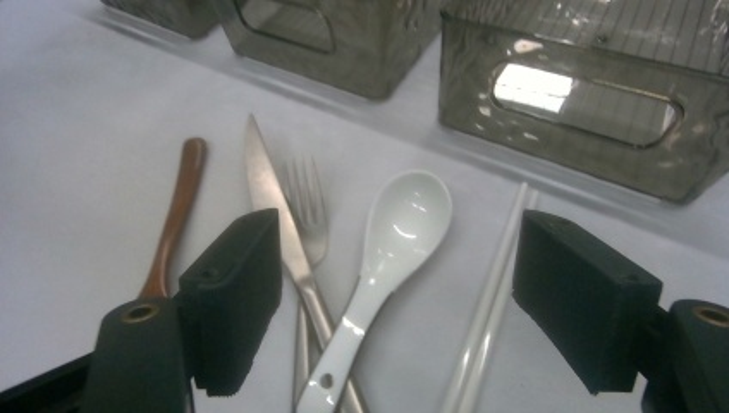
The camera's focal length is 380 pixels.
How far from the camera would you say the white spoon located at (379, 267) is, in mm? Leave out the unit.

187

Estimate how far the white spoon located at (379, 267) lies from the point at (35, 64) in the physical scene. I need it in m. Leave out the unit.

0.379

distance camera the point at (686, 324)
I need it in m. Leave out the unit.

0.059

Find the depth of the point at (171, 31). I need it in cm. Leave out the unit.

34.5

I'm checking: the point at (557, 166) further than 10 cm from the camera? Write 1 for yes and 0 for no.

1

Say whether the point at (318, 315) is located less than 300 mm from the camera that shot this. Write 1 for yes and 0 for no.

1

